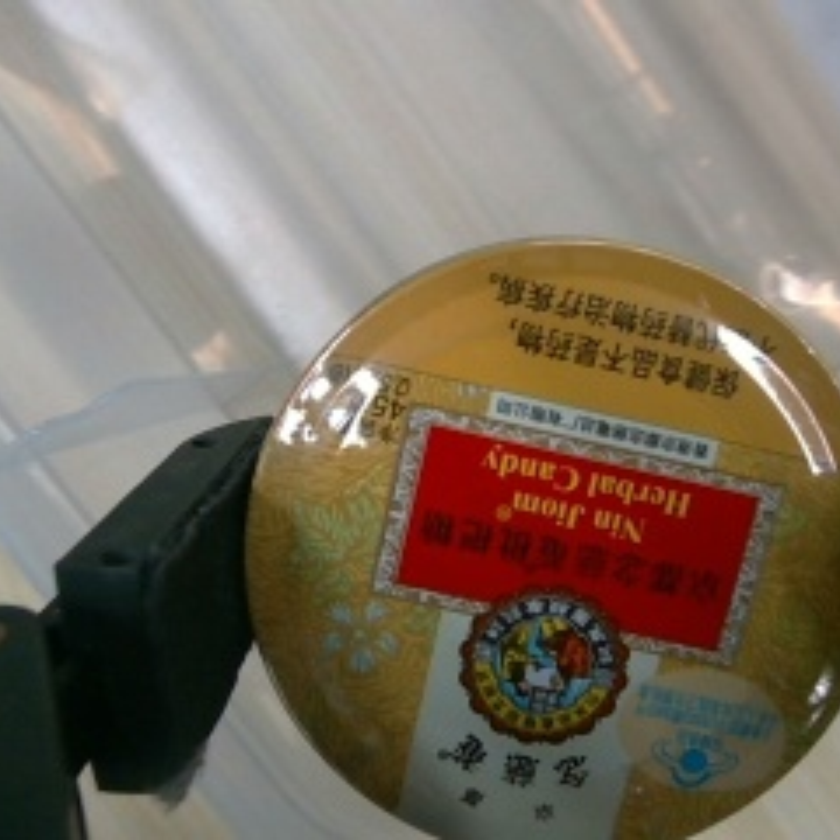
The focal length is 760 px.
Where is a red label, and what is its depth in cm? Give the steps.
Location: (533, 516)
Edge pixels: (414, 504), (739, 573)
Apparent size = √((739 − 414)² + (573 − 504)²) = 332 px
Actual size ≈ 3.1 cm
Depth = focal length × actual size ÷ apparent size = 760 × 3.1 ÷ 332 = 7.1 cm
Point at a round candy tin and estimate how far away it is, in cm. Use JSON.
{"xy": [561, 551], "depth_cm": 7.1}
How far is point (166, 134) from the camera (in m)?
0.203
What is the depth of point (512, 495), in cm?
7.0
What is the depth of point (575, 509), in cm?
7.0
